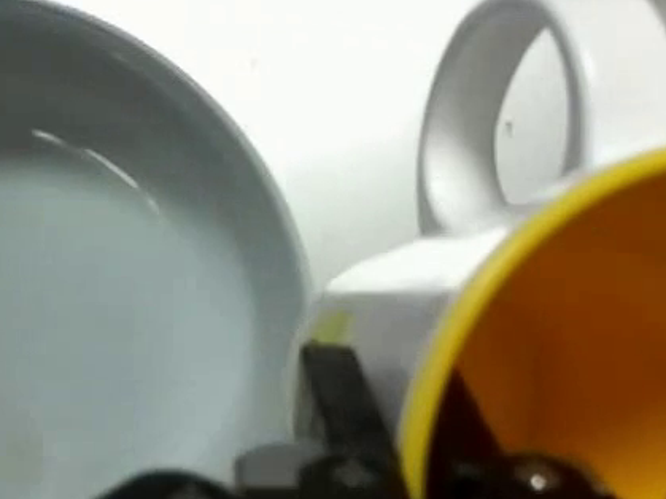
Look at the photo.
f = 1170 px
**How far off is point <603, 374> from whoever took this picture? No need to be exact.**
0.22 m

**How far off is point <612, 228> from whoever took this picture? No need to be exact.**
0.19 m

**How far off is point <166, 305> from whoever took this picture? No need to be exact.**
0.33 m

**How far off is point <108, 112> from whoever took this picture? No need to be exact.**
0.32 m

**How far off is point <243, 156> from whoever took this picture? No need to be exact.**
0.29 m

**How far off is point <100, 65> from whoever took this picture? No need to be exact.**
0.31 m

